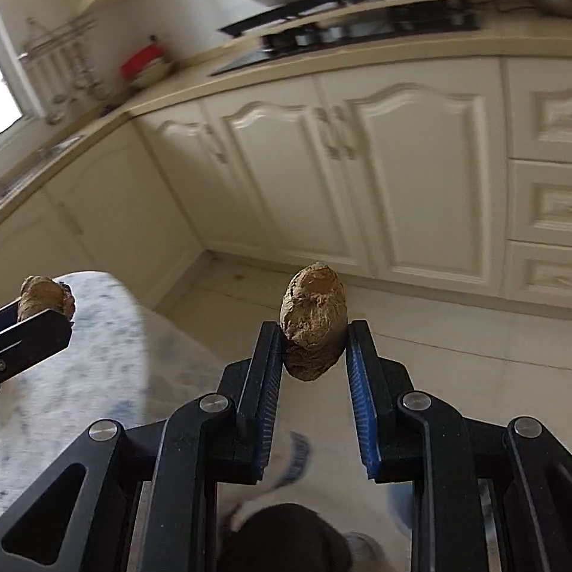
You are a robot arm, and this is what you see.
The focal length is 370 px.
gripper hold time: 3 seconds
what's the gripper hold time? The gripper hold time is 3 seconds.
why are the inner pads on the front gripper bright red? They're blue, not red.
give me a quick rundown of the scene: It's a kitchen with cream cabinets, a long counter and a cooktop. A gripper in front holds a rough brown lump, and another gripper at the left edge holds a similar one. There's a mottled white and grey-blue surface on the left.
Roughly how long would you say the object at 312,317 is, in inches? About 1.5 inches
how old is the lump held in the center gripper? Can't tell its age from a photo.
